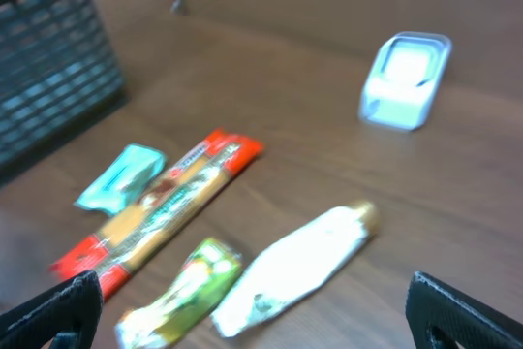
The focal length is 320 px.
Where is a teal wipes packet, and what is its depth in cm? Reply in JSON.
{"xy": [116, 188], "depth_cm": 45.3}
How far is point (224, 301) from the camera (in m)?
0.346
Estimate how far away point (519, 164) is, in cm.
40.3
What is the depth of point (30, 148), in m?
0.549
